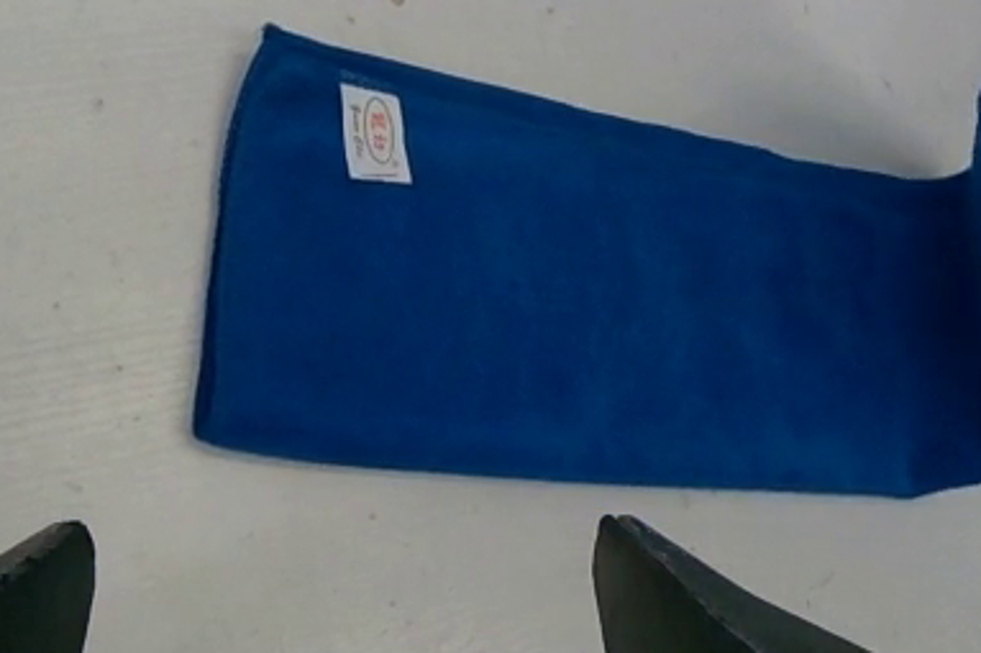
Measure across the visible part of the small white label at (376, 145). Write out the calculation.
Physical size ≈ 3.5 cm
Opposite edges: (370, 90), (380, 179)
Apparent size = √((380 − 370)² + (179 − 90)²) = 90 px
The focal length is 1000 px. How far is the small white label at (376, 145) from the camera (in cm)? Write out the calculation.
Distance = focal length × physical size / apparent size = 1000 × 3.5 / 90 = 38.9 cm
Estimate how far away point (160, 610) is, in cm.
31.7
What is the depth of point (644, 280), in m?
0.412
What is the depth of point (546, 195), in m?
0.400
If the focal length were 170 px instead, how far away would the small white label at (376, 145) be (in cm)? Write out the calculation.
Distance = focal length × physical size / apparent size = 170 × 3.5 / 90 = 6.6 cm
